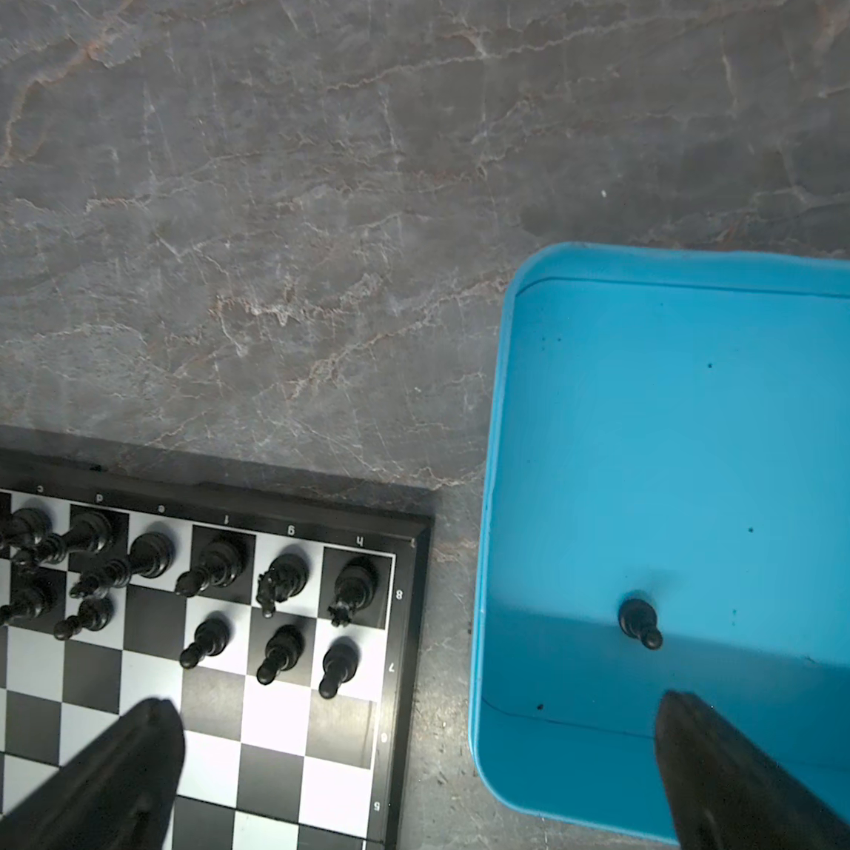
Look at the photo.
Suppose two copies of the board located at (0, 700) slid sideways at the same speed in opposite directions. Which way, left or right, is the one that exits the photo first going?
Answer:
left
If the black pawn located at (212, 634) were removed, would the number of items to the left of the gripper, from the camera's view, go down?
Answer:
yes
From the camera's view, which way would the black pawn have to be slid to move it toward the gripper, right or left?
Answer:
right
